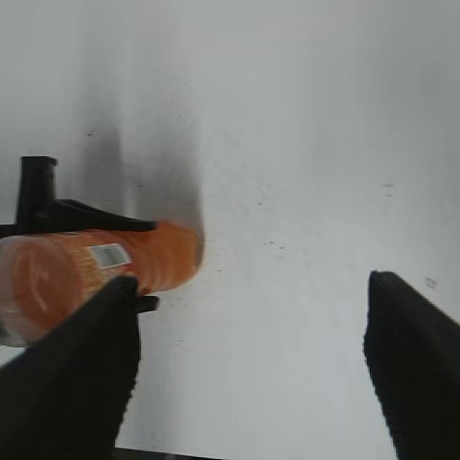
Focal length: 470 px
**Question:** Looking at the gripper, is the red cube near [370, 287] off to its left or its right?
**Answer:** Not in frame.

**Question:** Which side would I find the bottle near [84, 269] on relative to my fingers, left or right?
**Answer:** Left.

